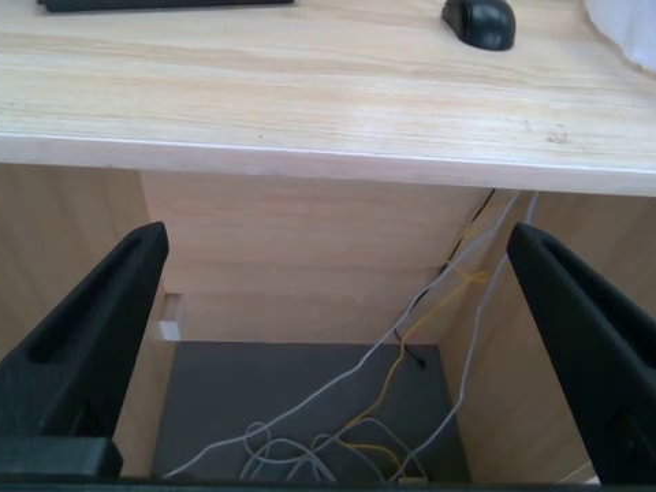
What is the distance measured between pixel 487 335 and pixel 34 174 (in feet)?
2.943

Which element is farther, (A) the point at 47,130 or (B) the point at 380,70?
(B) the point at 380,70

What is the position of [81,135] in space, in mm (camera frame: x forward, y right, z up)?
(247, -139, 62)

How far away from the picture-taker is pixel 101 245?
0.609m

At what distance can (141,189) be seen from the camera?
790mm

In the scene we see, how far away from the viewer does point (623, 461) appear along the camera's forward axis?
87 mm

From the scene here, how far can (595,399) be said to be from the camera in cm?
9.7

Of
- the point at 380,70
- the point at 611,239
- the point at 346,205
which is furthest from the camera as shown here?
the point at 346,205

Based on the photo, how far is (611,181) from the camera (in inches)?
11.56

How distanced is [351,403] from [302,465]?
0.616 ft

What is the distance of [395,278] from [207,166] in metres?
0.833

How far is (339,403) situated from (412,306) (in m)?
0.300

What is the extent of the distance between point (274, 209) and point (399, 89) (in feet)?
1.884

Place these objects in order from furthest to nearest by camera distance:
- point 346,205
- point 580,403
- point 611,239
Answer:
point 346,205, point 611,239, point 580,403

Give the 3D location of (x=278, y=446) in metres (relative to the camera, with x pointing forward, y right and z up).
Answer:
(1.037, -0.119, -0.467)

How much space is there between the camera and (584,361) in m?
0.101

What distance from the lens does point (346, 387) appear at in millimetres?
1142

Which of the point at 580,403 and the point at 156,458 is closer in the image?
the point at 580,403

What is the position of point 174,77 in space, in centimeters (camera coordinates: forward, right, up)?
(30.3, -10.5, 11.4)

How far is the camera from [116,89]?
0.286 metres

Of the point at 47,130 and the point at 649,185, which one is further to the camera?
the point at 649,185

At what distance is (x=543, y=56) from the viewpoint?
0.396 m

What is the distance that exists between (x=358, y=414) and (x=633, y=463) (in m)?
1.087
